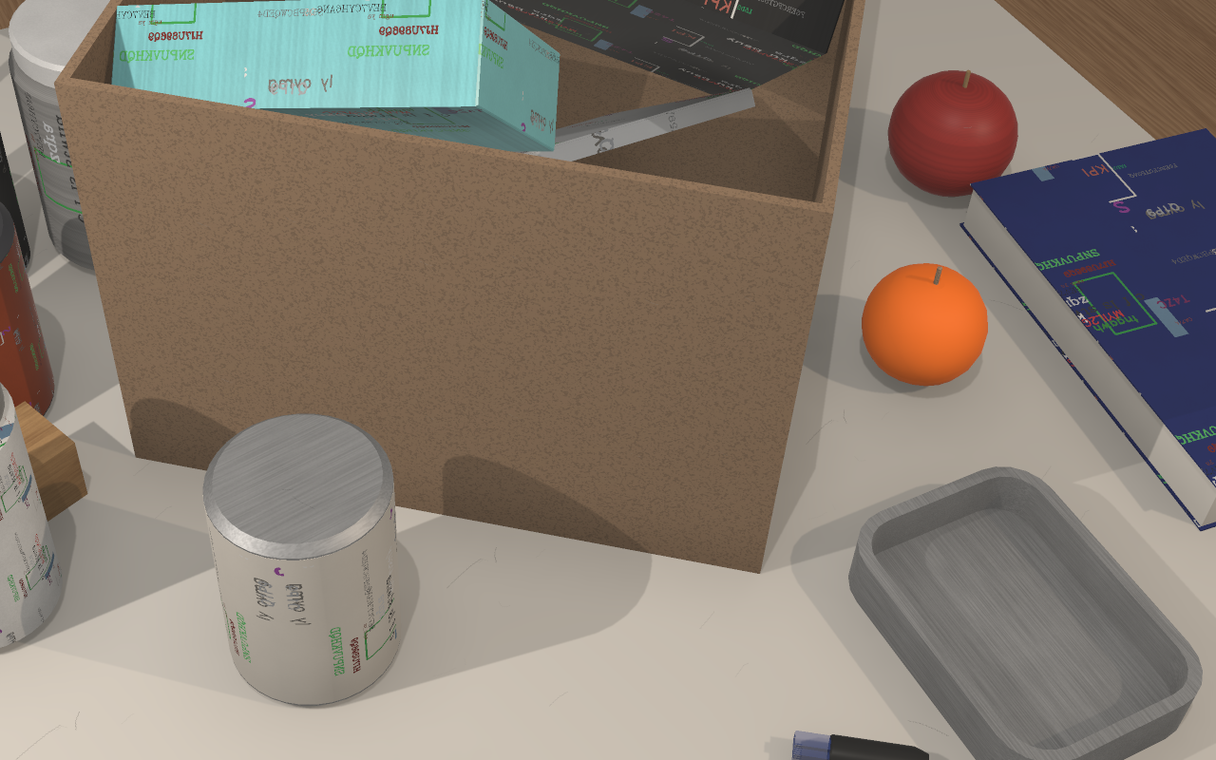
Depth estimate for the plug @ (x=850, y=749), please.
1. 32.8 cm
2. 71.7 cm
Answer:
2.
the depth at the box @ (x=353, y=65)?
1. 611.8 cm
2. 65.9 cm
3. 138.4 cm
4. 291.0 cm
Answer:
2.
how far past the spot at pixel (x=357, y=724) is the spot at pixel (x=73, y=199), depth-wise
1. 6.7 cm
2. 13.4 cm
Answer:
2.
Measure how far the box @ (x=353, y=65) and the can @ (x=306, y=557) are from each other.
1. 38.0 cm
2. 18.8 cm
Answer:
2.
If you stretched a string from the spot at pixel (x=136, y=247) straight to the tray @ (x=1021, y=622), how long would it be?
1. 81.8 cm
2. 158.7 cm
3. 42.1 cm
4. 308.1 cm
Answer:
3.
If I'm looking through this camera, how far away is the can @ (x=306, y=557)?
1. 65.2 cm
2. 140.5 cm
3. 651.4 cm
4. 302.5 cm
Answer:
1.
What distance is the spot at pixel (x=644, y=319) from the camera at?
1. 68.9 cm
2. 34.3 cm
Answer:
1.
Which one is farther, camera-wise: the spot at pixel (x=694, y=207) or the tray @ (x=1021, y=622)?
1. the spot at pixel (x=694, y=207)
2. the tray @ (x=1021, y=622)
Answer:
2.
